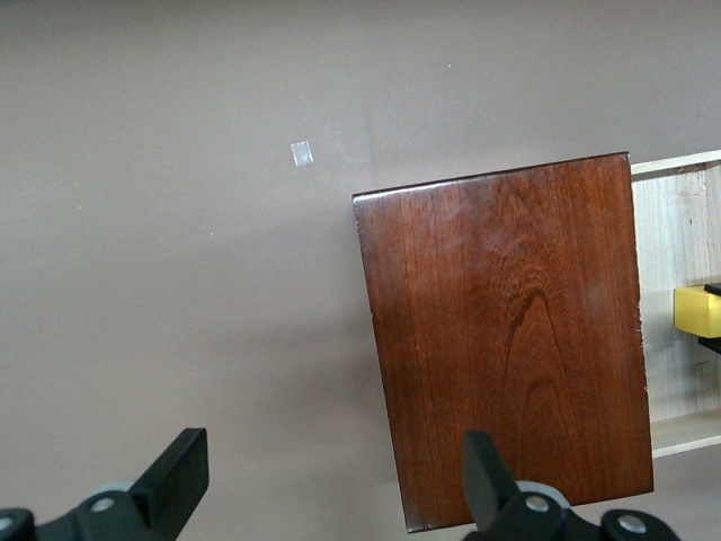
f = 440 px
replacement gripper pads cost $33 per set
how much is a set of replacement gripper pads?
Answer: $33 per set
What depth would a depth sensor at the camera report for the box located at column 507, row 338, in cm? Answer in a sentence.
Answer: The depth of the box located at column 507, row 338 is 41.4 cm.
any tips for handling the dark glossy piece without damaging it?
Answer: Grip it gently by its edges and don't drag the jaws across the polished top, since it could scratch.
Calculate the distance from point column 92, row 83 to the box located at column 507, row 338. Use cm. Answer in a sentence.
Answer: The vector from point column 92, row 83 to the box located at column 507, row 338 has a length of 60.7 cm.
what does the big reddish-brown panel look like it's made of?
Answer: It looks like wood with a glossy finish.
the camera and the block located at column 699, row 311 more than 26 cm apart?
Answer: Yep.
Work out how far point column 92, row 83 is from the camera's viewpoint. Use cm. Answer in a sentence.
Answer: Point column 92, row 83 has a depth from the camera of 57.3 cm.
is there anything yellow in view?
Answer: Yes, there's a yellow object at the right edge.
